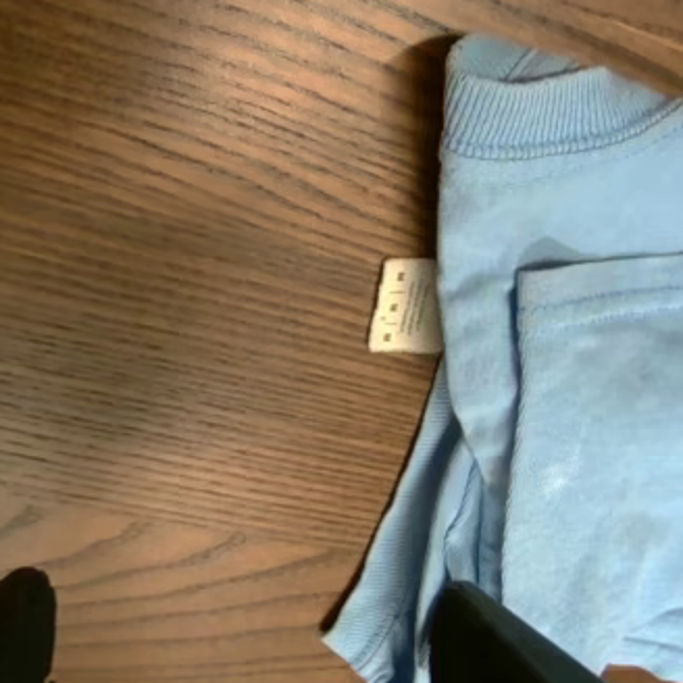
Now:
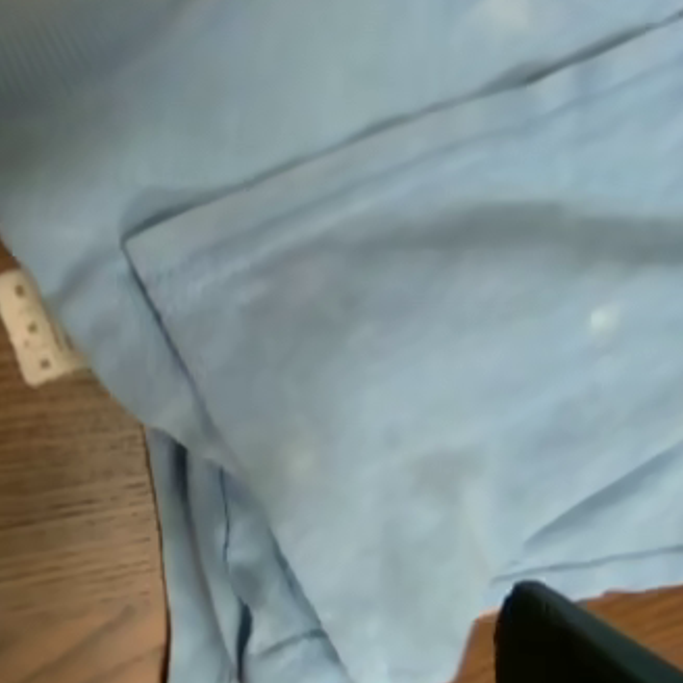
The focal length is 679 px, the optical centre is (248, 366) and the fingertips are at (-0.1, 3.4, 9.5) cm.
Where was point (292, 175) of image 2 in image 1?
[639, 264]
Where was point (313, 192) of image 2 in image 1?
[648, 282]
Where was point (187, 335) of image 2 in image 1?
[536, 358]
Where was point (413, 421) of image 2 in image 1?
[643, 483]
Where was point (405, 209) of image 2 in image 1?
out of view
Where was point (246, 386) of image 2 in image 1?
[557, 411]
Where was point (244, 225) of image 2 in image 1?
[599, 290]
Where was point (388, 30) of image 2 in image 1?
out of view
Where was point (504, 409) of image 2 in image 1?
out of view
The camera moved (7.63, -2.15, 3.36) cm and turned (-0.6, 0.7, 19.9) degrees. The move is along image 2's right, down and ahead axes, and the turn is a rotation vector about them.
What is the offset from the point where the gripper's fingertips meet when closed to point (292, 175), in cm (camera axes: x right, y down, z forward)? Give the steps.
Match in image 1: (639, 264)
Lens distortion: small
With the camera's turn undone = (639, 264) rotated by (0.6, -0.7, -19.9) degrees = (570, 132)
Shift in x = 570 - 292 = 278 px
Pixels from centre = 570 - 248 = 322 px
Depth = (focal length * move right - pixels from centre * move ahead) / shift = (679 * 7.63 - 322 * 3.36) / 278 = (5180.77 - 1081.92) / 278 = 4098.85 / 278 = 14.7 cm
Right of the camera = (x - centre x) * depth / focal length = (292 - 248) * 14.7 / 679 = 1.0 cm
Down from the camera = (y - centre y) * depth / focal length = (175 - 366) * 14.7 / 679 = -4.1 cm
From the fingertips = (right, down, depth) - fingertips = (1.0, -4.1, 14.7) - (-0.1, 3.4, 9.5) = (1.1, -7.5, 5.2) cm
If I closed now, would that point be between the fingertips? no
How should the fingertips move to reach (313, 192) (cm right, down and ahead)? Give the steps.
Match in image 1: (648, 282)
Lens distortion: small
With the camera's turn undone = (648, 282) rotated by (0.6, -0.7, -19.9) degrees = (585, 146)
Shift in x = 585 - 313 = 272 px
Pixels from centre = 585 - 248 = 337 px
Depth = (focal length * move right - pixels from centre * move ahead) / shift = (679 * 7.63 - 337 * 3.36) / 272 = (5180.77 - 1132.32) / 272 = 4048.45 / 272 = 14.9 cm
Right of the camera = (x - centre x) * depth / focal length = (313 - 248) * 14.9 / 679 = 1.4 cm
Down from the camera = (y - centre y) * depth / focal length = (192 - 366) * 14.9 / 679 = -3.8 cm
From the fingertips = (right, down, depth) - fingertips = (1.4, -3.8, 14.9) - (-0.1, 3.4, 9.5) = (1.5, -7.2, 5.4) cm
If I closed now, would that point be between the fingertips? no
